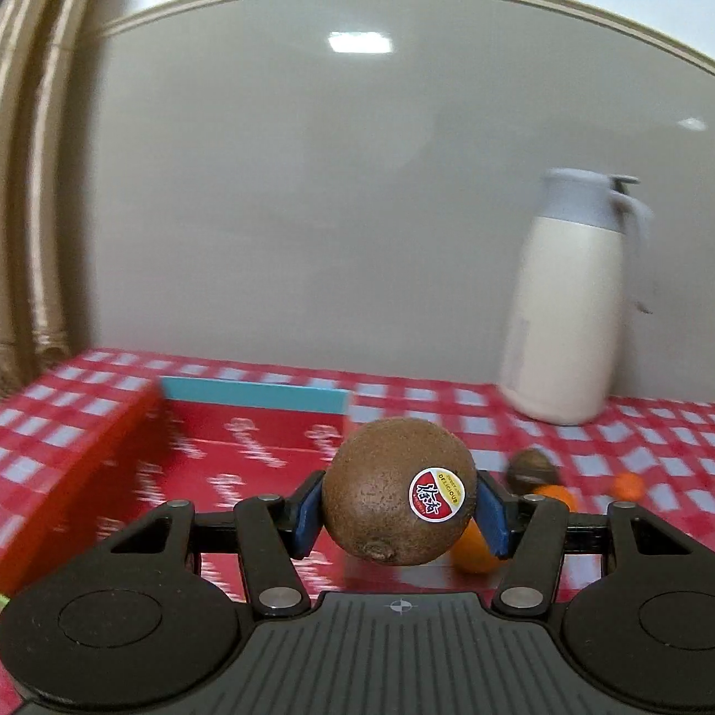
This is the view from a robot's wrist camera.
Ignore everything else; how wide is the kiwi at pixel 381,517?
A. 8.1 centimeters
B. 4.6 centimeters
B. 4.6 centimeters
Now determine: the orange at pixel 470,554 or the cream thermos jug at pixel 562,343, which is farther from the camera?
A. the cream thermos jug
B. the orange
A. the cream thermos jug
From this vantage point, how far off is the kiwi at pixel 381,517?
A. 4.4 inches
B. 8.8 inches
A. 4.4 inches
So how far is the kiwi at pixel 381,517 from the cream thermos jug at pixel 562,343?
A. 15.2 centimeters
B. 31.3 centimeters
B. 31.3 centimeters
